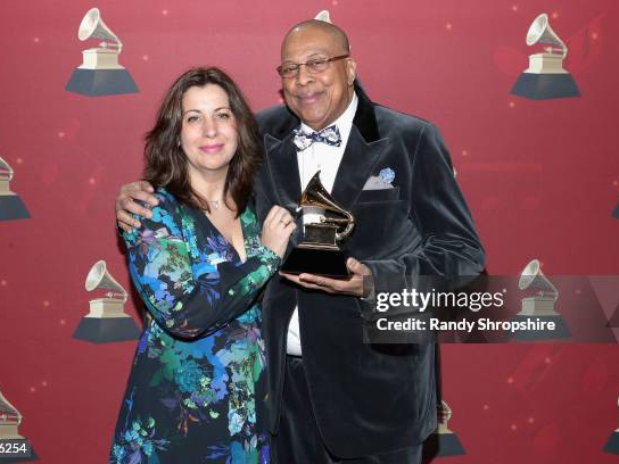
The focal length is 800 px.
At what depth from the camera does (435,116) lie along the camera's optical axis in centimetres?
338

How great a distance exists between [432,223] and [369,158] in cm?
29

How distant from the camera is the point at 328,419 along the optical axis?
247 cm

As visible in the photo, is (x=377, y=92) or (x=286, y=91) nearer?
(x=286, y=91)

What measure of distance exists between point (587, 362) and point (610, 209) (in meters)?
0.68

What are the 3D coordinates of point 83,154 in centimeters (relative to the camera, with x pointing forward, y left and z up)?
(334, 95, 33)

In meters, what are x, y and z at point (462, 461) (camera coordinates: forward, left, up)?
(3.56, -0.68, -1.02)

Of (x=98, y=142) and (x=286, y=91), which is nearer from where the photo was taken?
(x=286, y=91)

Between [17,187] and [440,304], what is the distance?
72.2 inches

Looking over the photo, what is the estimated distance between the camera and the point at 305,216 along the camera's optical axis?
2348mm

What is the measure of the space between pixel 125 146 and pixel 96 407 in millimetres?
1135

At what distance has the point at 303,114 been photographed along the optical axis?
257 cm

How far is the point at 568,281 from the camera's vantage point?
3.49 meters

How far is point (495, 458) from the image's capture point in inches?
140

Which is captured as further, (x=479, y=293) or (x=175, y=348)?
(x=479, y=293)

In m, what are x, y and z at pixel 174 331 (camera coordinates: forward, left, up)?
(2.17, 0.37, -0.27)

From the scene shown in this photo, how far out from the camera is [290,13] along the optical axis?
331cm

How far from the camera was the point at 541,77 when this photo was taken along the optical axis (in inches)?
133

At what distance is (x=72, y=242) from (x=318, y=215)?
4.80ft

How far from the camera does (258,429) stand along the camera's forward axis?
2348 millimetres

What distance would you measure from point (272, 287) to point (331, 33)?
83 centimetres
